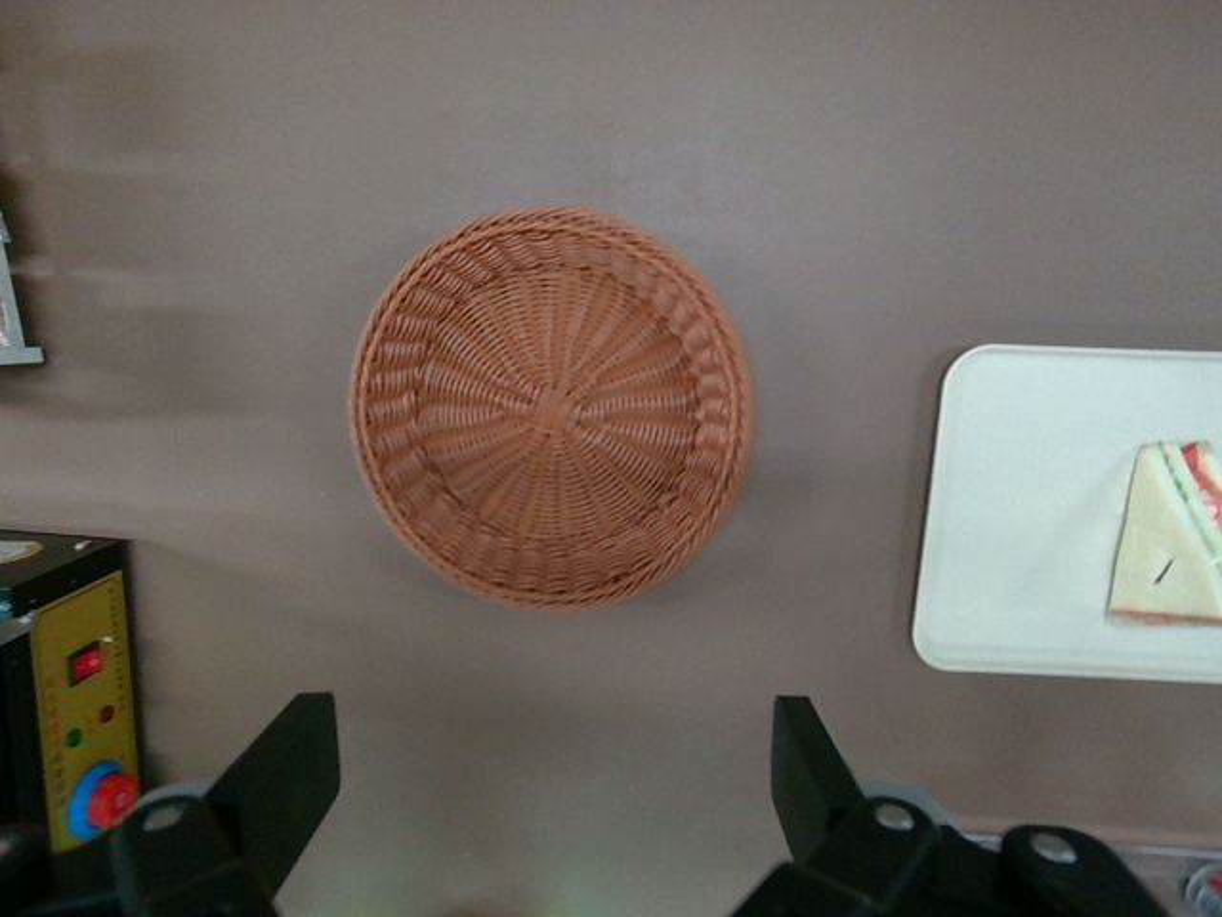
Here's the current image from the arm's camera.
The basket width? In centimetres, please. Somewhere near 29.2 centimeters.
Tell me how far into the scene the basket sits, measured from the camera. In centimetres, please. I'd say 57.4 centimeters.
